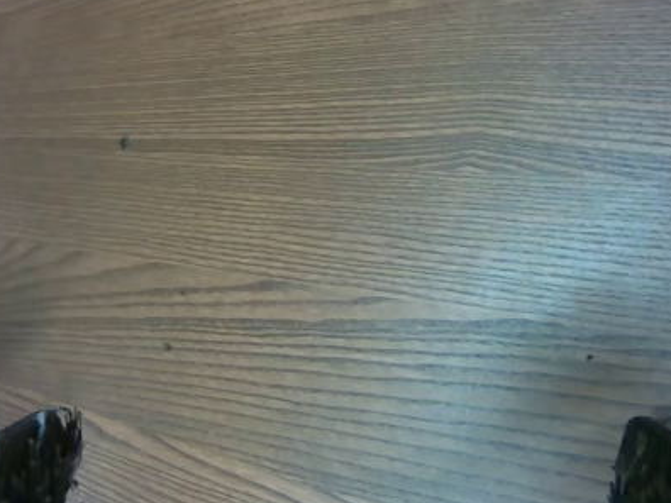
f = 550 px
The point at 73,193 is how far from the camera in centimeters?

45.4cm

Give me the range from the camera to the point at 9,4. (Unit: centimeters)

51.9cm

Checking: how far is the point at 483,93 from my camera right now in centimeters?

31.5cm

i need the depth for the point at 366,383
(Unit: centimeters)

32.8cm

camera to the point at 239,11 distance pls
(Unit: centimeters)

39.8cm

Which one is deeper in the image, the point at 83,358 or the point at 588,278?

the point at 83,358

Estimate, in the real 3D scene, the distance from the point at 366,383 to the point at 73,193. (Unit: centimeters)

29.3cm

